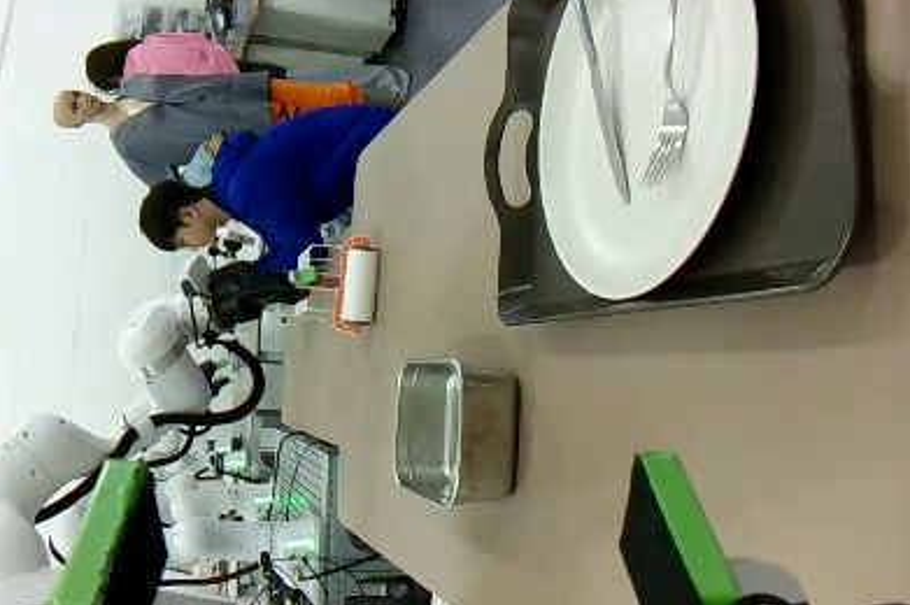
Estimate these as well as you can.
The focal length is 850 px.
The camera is 30 cm above the tabletop.
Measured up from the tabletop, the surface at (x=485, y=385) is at 4 cm.
